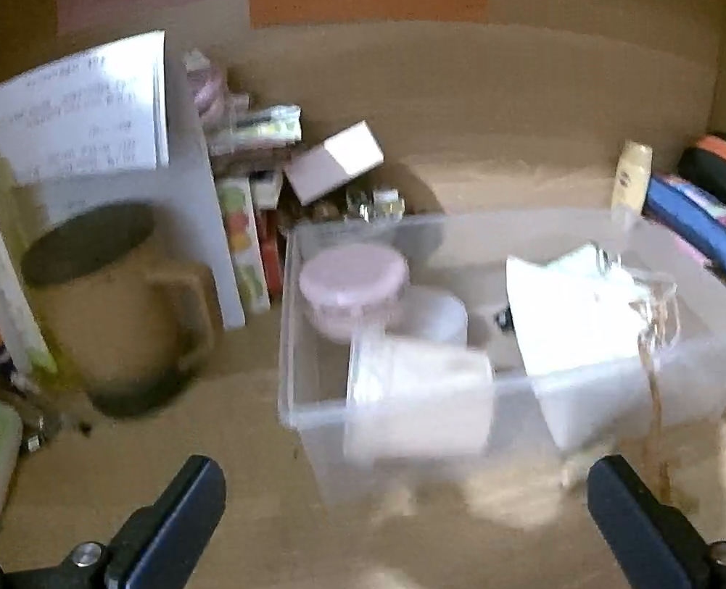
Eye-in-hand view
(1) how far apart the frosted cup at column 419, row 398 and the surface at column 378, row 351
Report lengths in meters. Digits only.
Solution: 0.037
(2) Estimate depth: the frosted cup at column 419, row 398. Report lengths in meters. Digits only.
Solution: 0.162
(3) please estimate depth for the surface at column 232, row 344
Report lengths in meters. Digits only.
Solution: 0.310
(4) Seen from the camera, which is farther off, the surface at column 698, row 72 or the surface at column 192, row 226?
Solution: surface at column 698, row 72
